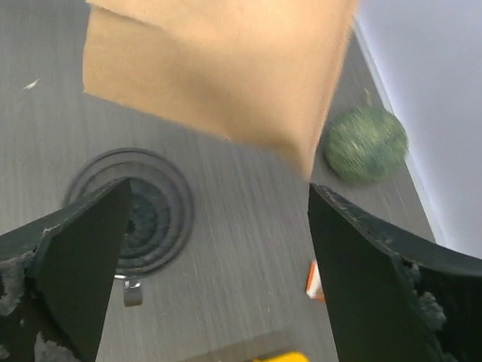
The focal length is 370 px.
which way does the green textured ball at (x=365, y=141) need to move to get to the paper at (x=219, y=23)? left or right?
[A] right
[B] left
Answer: B
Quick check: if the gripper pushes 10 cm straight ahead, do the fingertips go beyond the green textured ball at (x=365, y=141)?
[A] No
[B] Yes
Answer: A
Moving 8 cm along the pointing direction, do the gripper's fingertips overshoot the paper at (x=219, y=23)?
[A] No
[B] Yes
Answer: B
